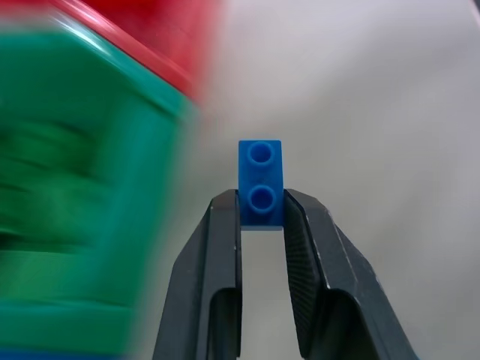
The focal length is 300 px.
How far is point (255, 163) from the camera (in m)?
0.096
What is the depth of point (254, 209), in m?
0.092
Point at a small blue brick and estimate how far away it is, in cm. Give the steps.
Position in the image: (260, 172)
Endpoints: (261, 140), (261, 227)
Span in pixels = 227 - 140 = 87 px
Physical span: about 2.9 cm
Distance = focal length * physical span / span in pixels = 300 * 2.9 / 87 = 10.0 cm
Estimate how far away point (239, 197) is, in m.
0.094
